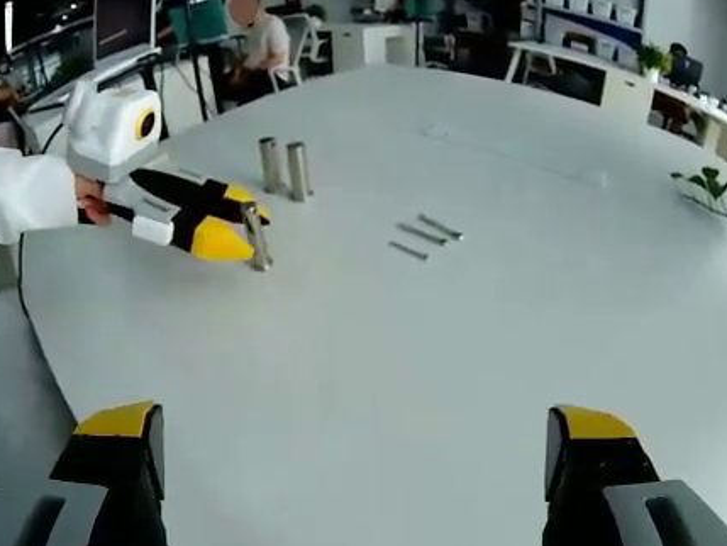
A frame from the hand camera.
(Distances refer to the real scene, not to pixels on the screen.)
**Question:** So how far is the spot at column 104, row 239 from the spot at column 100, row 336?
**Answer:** 16 cm

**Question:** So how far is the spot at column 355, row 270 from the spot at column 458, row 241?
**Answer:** 10 cm

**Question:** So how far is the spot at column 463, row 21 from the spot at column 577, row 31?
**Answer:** 163 cm

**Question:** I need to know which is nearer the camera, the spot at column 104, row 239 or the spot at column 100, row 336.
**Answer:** The spot at column 100, row 336

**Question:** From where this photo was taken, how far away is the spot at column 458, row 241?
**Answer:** 33 cm

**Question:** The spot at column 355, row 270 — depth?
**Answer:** 30 cm

